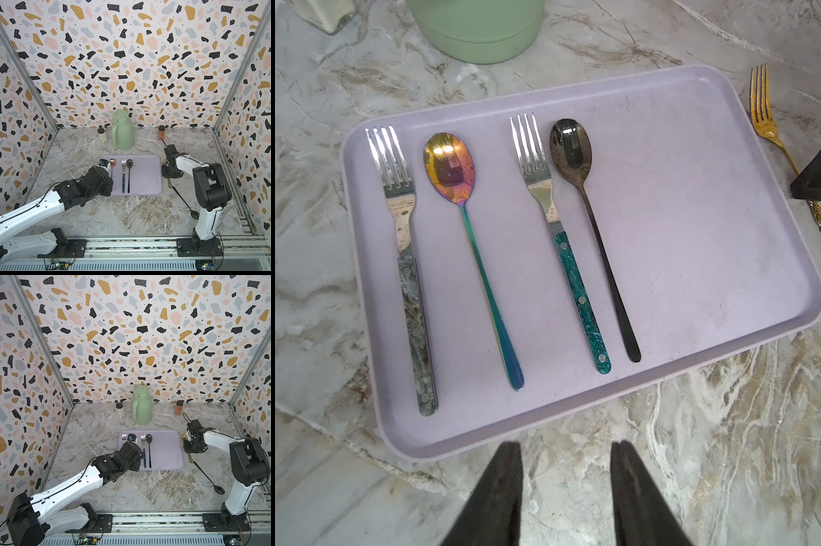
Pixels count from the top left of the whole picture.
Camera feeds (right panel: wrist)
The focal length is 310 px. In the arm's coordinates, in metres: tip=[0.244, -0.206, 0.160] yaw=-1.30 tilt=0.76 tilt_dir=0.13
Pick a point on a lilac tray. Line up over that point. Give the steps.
Lilac tray: pixel (706, 235)
Where the gripper would land: (546, 405)
Error right in the picture: about 0.146 m
Error up in the picture: about 0.138 m
Picture right, in the arm's axes = (cos(yaw), sin(yaw)) = (cos(-1.30), sin(-1.30)) = (0.267, -0.964)
Picture up, in the arm's axes = (-sin(yaw), cos(yaw)) = (0.964, 0.267)
Move = error right * picture right + error up * picture up = 0.146 * (0.267, -0.964) + 0.138 * (0.964, 0.267) = (0.172, -0.104) m
New position = tip + move = (0.244, -0.206) + (0.172, -0.104) = (0.416, -0.310) m
Distance to move = sqrt(0.172^2 + (-0.104)^2) = 0.201 m
Lined up to begin with (within 0.02 m)? 0.201 >= 0.02, so no
